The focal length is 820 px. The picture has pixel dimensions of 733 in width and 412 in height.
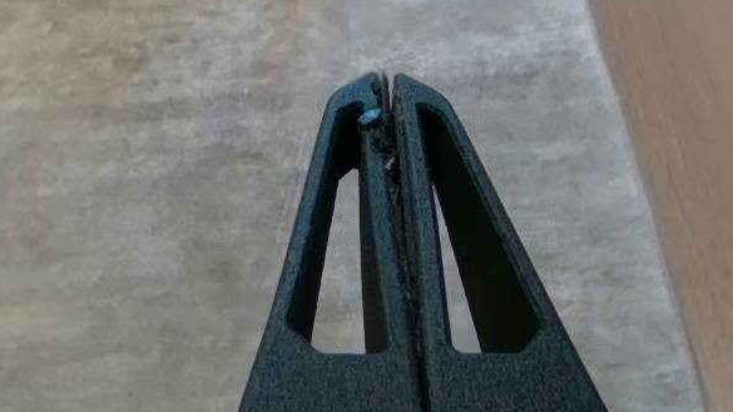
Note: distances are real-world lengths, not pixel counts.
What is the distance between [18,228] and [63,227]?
61mm

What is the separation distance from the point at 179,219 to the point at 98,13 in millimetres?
437

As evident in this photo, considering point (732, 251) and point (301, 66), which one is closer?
point (732, 251)

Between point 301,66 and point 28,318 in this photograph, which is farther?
point 301,66

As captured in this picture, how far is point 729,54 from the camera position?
120.2cm

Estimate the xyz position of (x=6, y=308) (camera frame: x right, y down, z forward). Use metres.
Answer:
(-0.453, 0.129, 0.984)

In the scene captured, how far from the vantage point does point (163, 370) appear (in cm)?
94.0

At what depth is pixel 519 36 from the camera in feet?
4.013

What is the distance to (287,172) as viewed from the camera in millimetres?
1090

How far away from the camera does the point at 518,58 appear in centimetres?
119.8

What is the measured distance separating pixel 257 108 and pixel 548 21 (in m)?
0.470

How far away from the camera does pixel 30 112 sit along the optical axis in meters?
1.150

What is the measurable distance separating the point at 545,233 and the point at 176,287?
47.1cm

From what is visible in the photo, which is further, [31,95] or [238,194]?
[31,95]

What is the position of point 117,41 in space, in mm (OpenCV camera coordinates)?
(-398, -259, 1225)

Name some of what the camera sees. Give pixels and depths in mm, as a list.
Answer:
- pale grey rug (15,184): 1083 mm

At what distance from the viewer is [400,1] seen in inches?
49.82

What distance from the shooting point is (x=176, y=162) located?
1.099 m
